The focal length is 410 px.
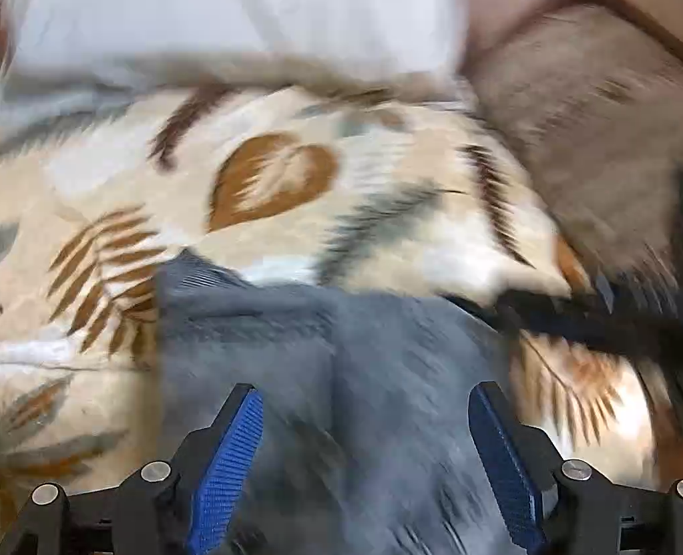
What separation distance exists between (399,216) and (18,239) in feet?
1.018

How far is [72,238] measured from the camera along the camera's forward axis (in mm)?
242

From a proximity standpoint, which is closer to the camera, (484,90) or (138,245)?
(138,245)

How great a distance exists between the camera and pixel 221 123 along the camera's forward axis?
36.4 cm

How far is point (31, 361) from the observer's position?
18.2 centimetres

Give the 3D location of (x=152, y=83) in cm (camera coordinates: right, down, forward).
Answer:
(-19.9, -20.2, 36.5)

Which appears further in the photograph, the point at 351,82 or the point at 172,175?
the point at 351,82

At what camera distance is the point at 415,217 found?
36.2 cm

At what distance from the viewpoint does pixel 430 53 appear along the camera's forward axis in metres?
0.440

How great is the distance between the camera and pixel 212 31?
1.133ft

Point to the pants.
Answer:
[359,395]

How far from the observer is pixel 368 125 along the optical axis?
1.427ft

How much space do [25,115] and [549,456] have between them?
46.5cm

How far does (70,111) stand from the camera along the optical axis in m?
0.316

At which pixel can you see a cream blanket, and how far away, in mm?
(26, 241), 227 mm

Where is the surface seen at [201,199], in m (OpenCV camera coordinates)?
(-0.109, -0.060, 0.303)

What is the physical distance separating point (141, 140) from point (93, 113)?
7.3 centimetres

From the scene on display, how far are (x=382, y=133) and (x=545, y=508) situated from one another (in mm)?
424
